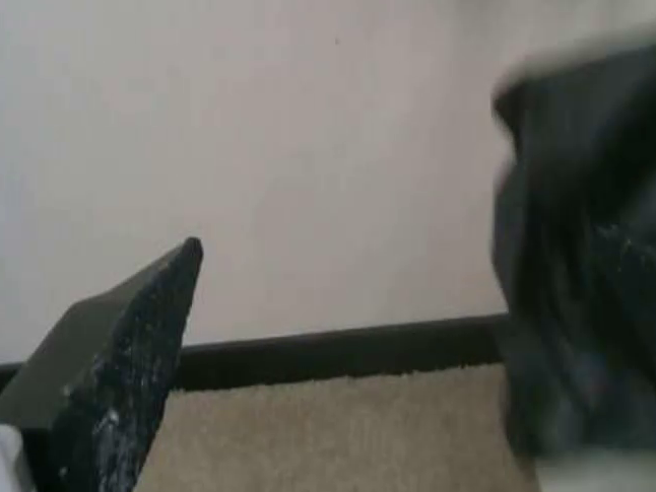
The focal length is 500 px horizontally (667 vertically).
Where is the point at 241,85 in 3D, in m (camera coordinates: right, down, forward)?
(-0.095, -0.133, 0.546)

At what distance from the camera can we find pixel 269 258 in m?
0.622

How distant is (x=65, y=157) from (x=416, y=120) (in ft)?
1.335

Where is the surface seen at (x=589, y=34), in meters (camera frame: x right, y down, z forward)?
(0.281, -0.170, 0.503)

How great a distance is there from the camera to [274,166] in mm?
579

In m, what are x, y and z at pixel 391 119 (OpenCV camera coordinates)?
(0.072, -0.107, 0.550)

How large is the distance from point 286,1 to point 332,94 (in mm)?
89

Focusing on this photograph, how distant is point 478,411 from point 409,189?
0.220 m

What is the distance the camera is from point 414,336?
642mm

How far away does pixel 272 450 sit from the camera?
1.967ft

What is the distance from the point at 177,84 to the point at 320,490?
0.369m

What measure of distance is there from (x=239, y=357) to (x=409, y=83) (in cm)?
34.6

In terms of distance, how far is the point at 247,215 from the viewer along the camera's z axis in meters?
0.603

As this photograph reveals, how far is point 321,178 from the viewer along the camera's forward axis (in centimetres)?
58.1

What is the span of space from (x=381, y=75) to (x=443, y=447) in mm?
325

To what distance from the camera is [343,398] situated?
640 millimetres

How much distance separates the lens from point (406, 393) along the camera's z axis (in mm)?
632

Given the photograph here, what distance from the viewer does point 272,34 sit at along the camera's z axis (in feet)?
1.717
